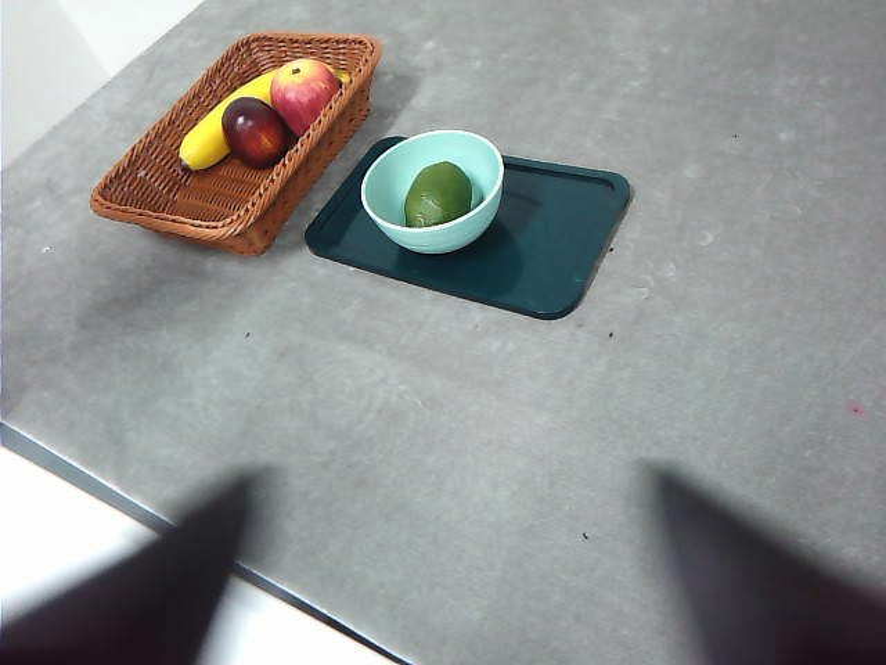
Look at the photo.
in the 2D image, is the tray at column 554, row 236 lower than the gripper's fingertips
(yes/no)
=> No.
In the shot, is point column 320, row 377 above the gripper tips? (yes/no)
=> Yes.
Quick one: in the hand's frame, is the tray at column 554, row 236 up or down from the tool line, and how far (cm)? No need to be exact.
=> You'd move 4 centimeters down.
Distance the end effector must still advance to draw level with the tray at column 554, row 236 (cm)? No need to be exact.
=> Estimated 41 centimeters.
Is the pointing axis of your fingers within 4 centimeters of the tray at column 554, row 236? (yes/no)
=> No.
